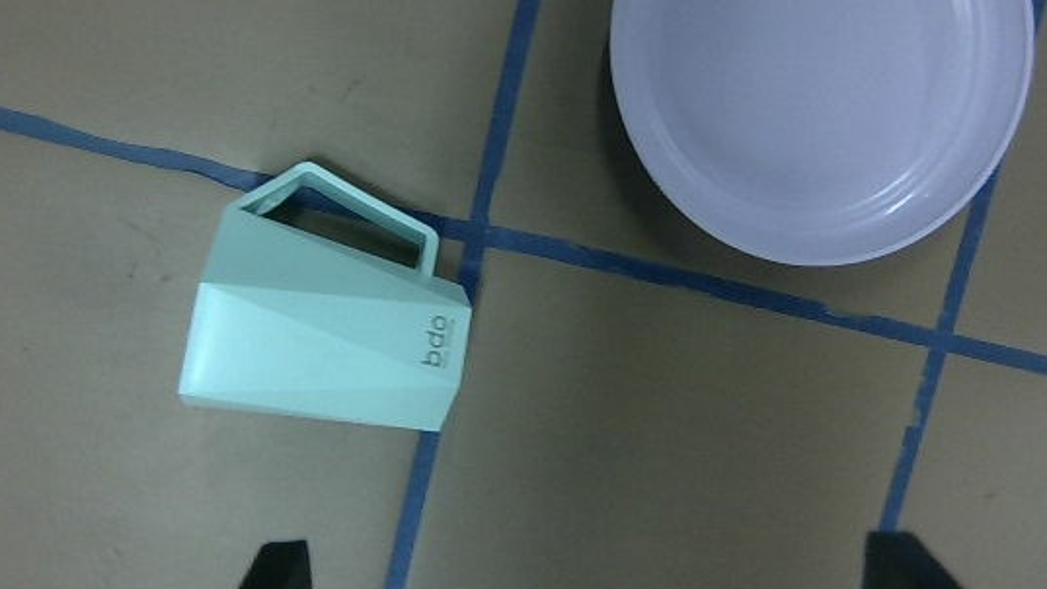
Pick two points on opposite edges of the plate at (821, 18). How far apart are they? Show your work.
True size: about 20.3 cm
Edges: (611, 39), (1032, 39)
Size in pixels = 1032 - 611 = 421 px
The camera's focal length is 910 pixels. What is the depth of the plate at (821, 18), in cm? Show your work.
Distance = focal length * true size / size in pixels = 910 * 20.3 / 421 = 43.9 cm
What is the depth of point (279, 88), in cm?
41.0
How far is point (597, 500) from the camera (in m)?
0.46
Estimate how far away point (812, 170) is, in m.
0.44
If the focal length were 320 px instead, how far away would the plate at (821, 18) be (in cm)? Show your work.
Distance = focal length * true size / size in pixels = 320 * 20.3 / 421 = 15.4 cm
